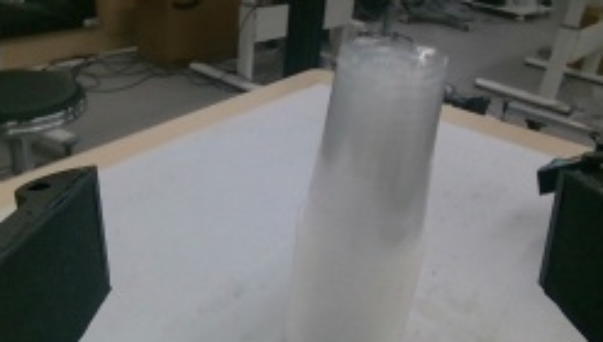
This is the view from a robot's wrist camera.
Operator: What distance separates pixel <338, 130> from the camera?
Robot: 0.25 m
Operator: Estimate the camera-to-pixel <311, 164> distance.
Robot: 0.56 m
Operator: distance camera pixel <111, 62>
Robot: 2.68 m
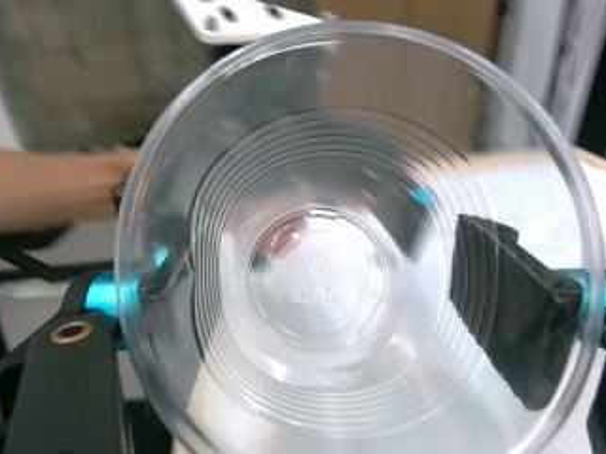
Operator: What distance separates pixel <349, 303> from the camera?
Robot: 0.12 m
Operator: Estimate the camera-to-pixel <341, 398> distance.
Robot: 0.11 m
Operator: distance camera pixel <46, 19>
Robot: 2.15 m
